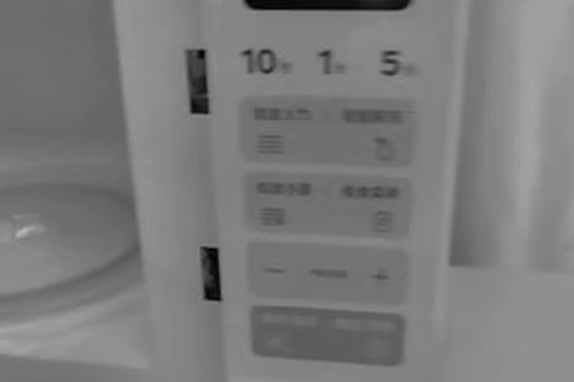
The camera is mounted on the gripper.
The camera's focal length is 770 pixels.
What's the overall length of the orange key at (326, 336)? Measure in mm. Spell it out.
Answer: Fifty-eight millimetres.
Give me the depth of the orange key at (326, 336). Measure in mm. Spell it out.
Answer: Two hundred eighty-nine millimetres.
